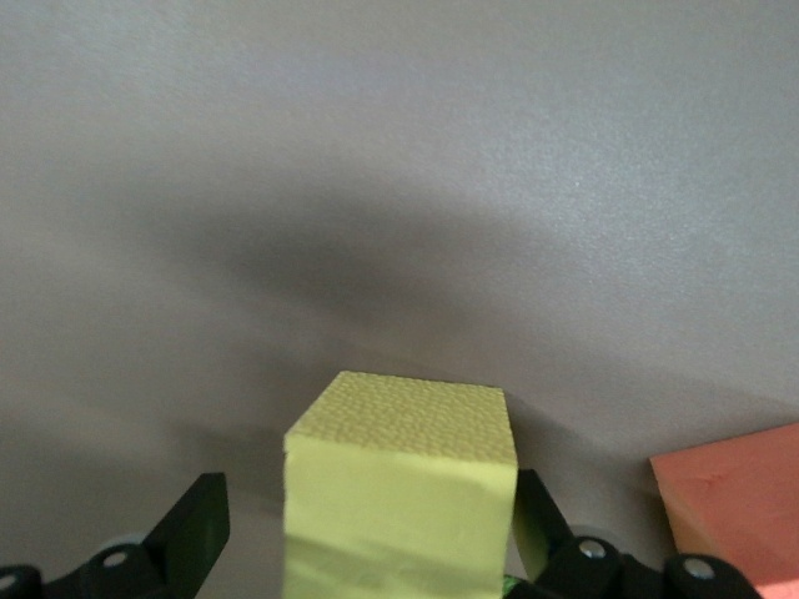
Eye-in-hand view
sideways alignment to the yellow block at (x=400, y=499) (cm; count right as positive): 1.0
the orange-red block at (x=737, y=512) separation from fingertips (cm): 10.6
